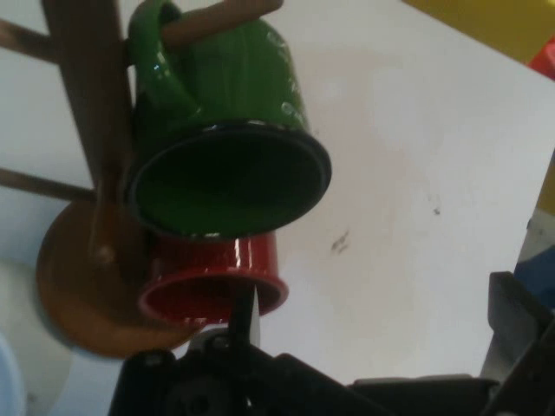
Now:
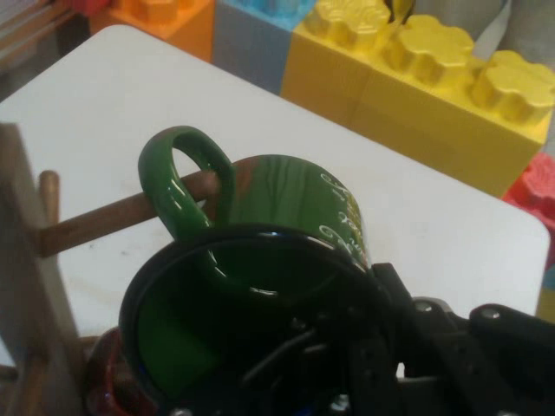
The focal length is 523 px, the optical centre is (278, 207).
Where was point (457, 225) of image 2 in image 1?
[480, 90]
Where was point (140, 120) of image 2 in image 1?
out of view
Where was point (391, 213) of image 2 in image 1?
[416, 77]
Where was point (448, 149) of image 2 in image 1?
[475, 18]
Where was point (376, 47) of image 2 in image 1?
out of view
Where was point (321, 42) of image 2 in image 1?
out of view
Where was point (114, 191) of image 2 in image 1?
hidden
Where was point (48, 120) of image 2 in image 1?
out of view
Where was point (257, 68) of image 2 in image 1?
out of view
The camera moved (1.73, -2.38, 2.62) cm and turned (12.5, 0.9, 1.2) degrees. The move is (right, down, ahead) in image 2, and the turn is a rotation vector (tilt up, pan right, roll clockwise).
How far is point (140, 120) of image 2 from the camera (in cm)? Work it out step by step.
Same point in image 1: out of view, so can't triangulate
Estimated depth ≈ 59.5 cm
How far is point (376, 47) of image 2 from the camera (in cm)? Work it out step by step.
Same point in image 1: out of view, so can't triangulate
Estimated depth ≈ 97.7 cm
